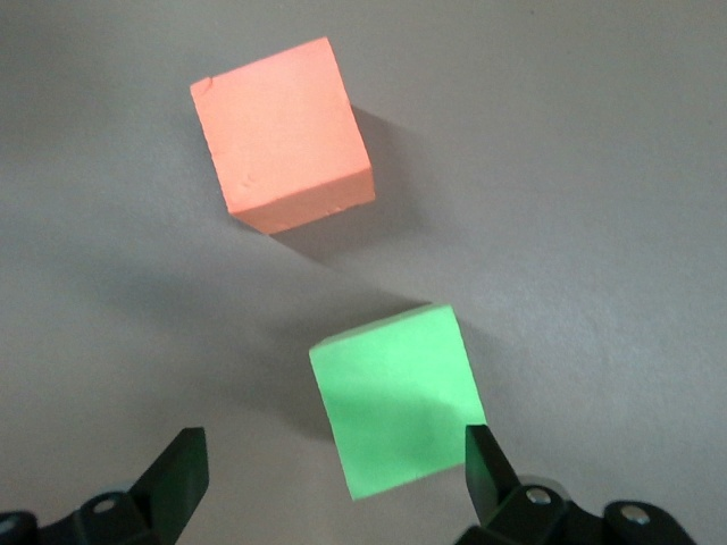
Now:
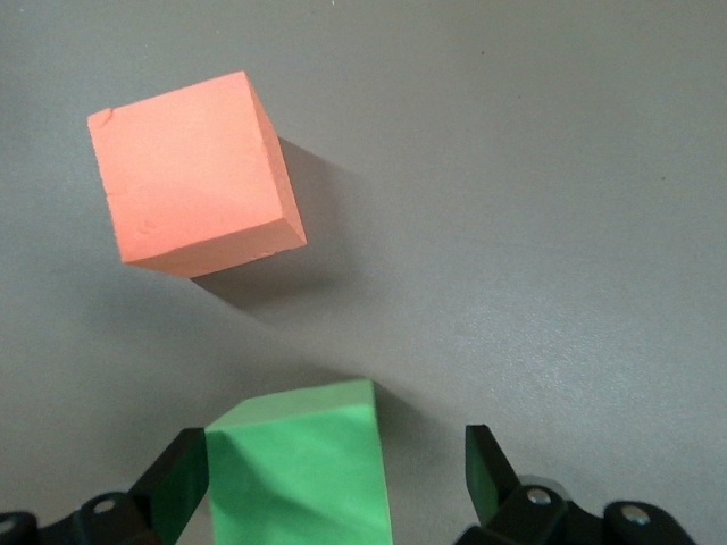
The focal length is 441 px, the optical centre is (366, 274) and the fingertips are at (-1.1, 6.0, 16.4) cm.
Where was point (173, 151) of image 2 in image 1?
[268, 113]
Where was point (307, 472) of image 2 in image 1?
[406, 371]
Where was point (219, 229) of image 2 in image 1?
[313, 181]
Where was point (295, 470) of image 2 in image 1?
[394, 371]
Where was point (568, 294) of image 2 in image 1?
[619, 236]
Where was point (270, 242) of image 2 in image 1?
[347, 195]
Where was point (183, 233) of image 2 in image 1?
[281, 185]
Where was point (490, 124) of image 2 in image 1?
[540, 80]
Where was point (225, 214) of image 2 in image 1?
[317, 166]
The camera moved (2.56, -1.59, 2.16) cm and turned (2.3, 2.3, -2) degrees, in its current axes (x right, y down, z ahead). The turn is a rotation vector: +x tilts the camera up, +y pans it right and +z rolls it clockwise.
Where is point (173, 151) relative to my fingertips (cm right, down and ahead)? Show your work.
Same point in image 1: (268, 113)
Lens distortion: small
Corrected for the turn = (268, 113) rotated by (-2.3, -2.3, 2) degrees = (256, 128)
Shift in x = 256 - 173 = 83 px
Pixels from centre = 256 - 366 = -110 px
Depth = (focal length · move right - pixels from centre · move ahead) / shift = (441 · 2.56 - (-110) · 2.16) / 83 = (1128.96 - (-237.6)) / 83 = 1366.56 / 83 = 16.5 cm
Right of the camera = (x - centre x) · depth / focal length = (173 - 366) · 16.5 / 441 = -7.2 cm
Down from the camera = (y - centre y) · depth / focal length = (151 - 274) · 16.5 / 441 = -4.6 cm
From the fingertips = (right, down, depth) - fingertips = (-7.2, -4.6, 16.5) - (-1.1, 6.0, 16.4) = (-6.1, -10.6, 0.1) cm
Is that point where the fingertips would close? no
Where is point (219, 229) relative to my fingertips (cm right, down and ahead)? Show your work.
Same point in image 1: (313, 181)
Lens distortion: small
Corrected for the turn = (313, 181) rotated by (-2.3, -2.3, 2) degrees = (298, 197)
Shift in x = 298 - 219 = 79 px
Pixels from centre = 298 - 366 = -68 px
Depth = (focal length · move right - pixels from centre · move ahead) / shift = (441 · 2.56 - (-68) · 2.16) / 79 = (1128.96 - (-146.88)) / 79 = 1275.84 / 79 = 16.1 cm
Right of the camera = (x - centre x) · depth / focal length = (219 - 366) · 16.1 / 441 = -5.4 cm
Down from the camera = (y - centre y) · depth / focal length = (229 - 274) · 16.1 / 441 = -1.6 cm
From the fingertips = (right, down, depth) - fingertips = (-5.4, -1.6, 16.1) - (-1.1, 6.0, 16.4) = (-4.3, -7.6, -0.3) cm
Is that point where the fingertips would close? no
